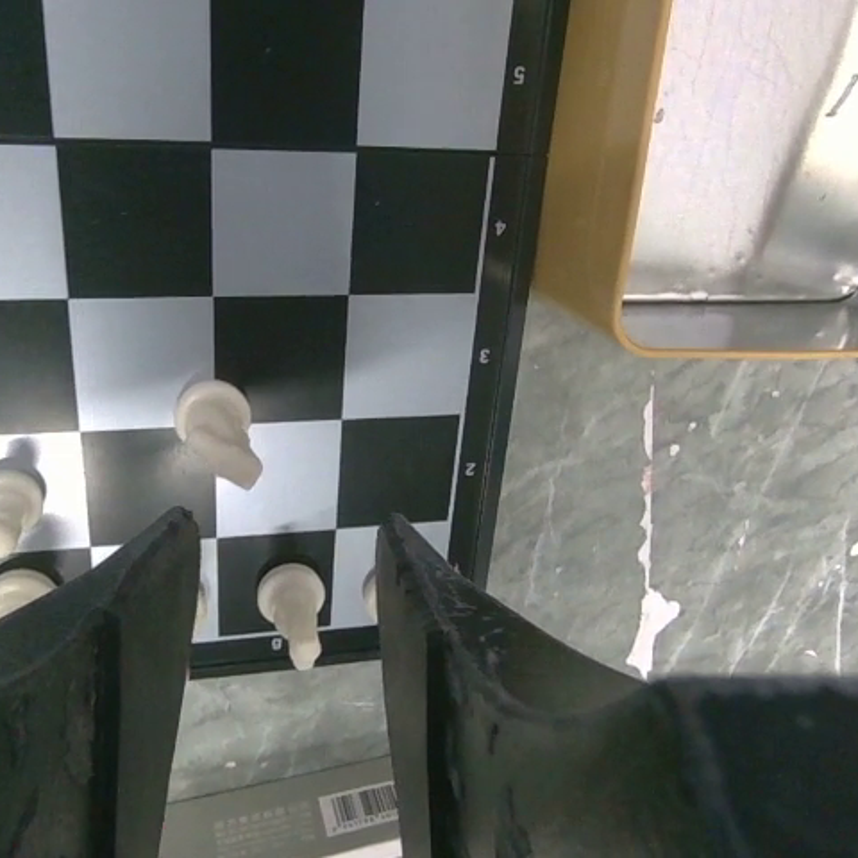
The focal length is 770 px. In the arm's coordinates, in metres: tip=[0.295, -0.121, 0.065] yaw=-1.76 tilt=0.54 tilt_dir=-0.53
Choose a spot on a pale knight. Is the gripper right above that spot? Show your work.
Pale knight: pixel (217, 431)
Going straight down, the gripper lands at: (266, 465)
Gap right in the image: about -0.011 m
Gap up in the image: about 0.007 m
Image right, in the arm's axes = (cos(yaw), sin(yaw)) = (cos(-1.76), sin(-1.76)) = (-0.188, -0.982)
Image up, in the arm's axes = (-sin(yaw), cos(yaw)) = (0.982, -0.188)
Move = gap right * image right + gap up * image up = -0.011 * (-0.188, -0.982) + 0.007 * (0.982, -0.188) = (0.009, 0.009) m
Target = tip + move = (0.295, -0.121) + (0.009, 0.009) = (0.304, -0.112) m
Distance to move = sqrt(0.009^2 + 0.009^2) = 0.013 m
Lined up (within 0.02 m)? 0.013 < 0.02, so yes
